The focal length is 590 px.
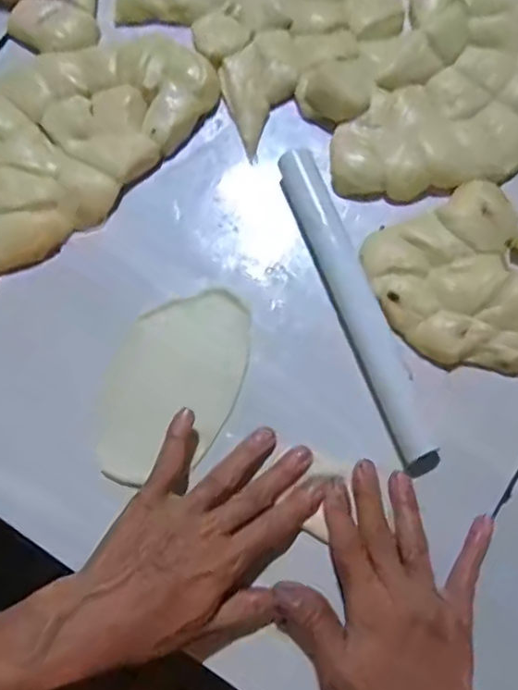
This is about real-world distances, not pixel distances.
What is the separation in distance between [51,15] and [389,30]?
26.0 cm

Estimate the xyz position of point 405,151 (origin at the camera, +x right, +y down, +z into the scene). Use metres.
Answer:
(0.108, -0.141, 0.436)

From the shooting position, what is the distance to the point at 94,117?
45.7cm

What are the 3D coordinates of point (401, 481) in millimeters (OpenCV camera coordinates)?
(96, 91, 389)

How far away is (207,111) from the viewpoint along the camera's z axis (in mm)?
460

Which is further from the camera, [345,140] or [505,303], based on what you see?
[345,140]

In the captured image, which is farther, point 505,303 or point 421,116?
point 421,116

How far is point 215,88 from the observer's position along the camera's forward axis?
456 mm

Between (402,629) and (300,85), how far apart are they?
0.381 metres

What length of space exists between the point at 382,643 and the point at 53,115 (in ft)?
1.398

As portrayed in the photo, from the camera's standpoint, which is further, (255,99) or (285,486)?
(255,99)

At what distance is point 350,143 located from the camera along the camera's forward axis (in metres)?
0.438

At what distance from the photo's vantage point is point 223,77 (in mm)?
458

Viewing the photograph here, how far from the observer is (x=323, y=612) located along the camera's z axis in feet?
1.120

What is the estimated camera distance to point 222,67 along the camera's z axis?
0.459m

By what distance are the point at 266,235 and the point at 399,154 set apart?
0.136 m

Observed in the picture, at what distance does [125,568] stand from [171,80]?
1.124ft

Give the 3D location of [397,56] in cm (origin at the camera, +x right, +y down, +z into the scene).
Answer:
(10.3, -21.2, 44.3)

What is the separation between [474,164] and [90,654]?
0.405 metres

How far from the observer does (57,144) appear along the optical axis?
450 mm

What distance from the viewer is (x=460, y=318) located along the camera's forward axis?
40.0 centimetres
